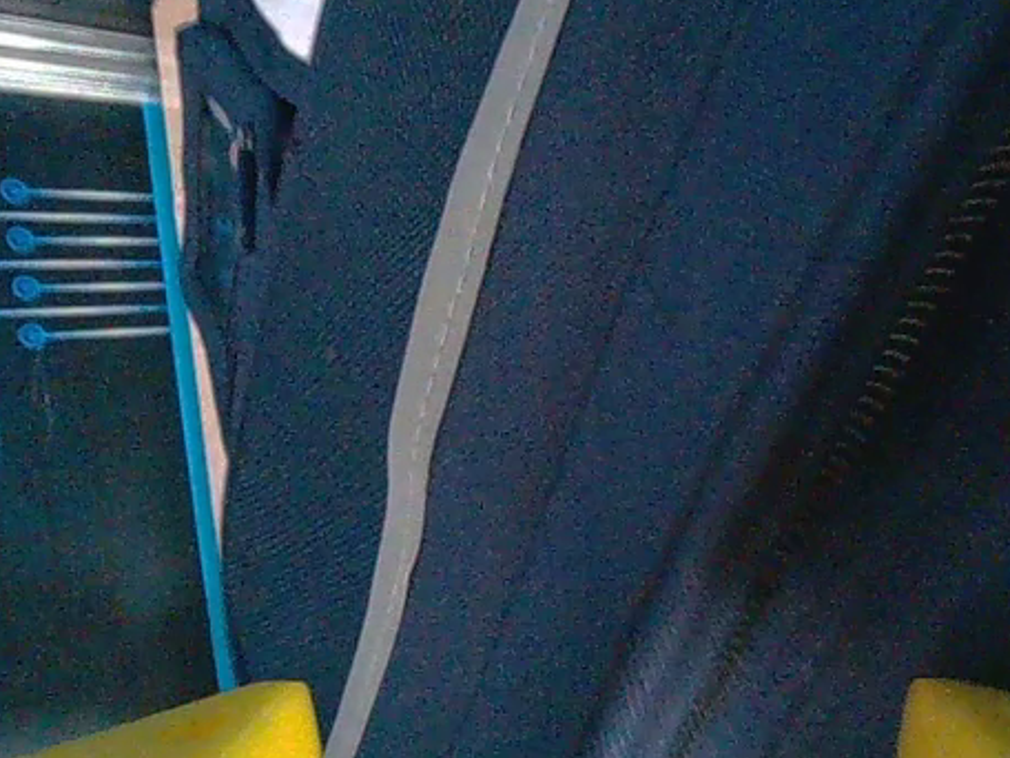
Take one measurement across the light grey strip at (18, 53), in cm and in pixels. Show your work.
True size: about 5.5 cm
Edge pixels: (14, 92), (23, 17)
Size in pixels = sqrt((23 - 14)^2 + (92 - 17)^2) = 76 px
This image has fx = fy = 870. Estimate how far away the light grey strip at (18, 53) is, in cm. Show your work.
Depth = focal length * true size / size in pixels = 870 * 5.5 / 76 = 63.0 cm
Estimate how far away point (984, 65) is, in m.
0.080
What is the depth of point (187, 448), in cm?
71.7
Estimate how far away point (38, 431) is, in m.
0.653
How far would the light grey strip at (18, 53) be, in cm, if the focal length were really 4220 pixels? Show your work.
Depth = focal length * true size / size in pixels = 4220 * 5.5 / 76 = 305.4 cm
